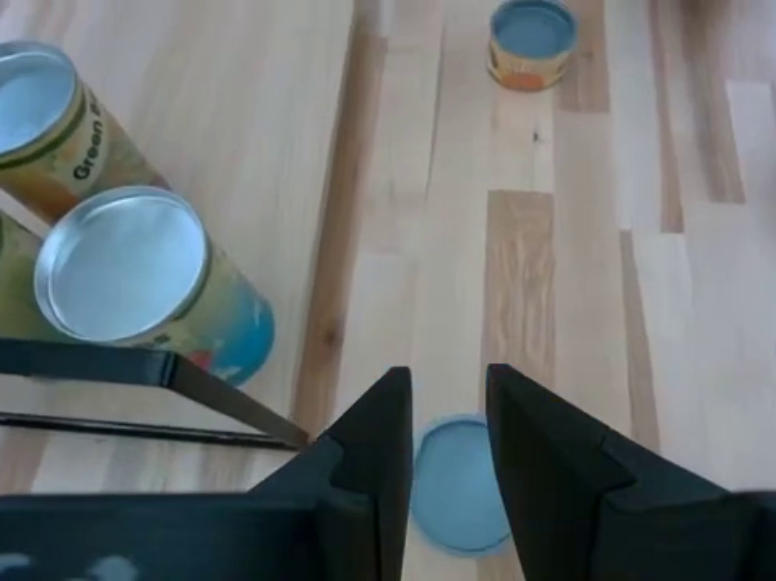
the can at <455, 486> offset from the gripper tips along pointing direction: 11.2 centimeters
Camera frame vertical offset sign from the tool axis for the can at <455, 486>: Down
the can at <455, 486> lateral side relative to the gripper: Right
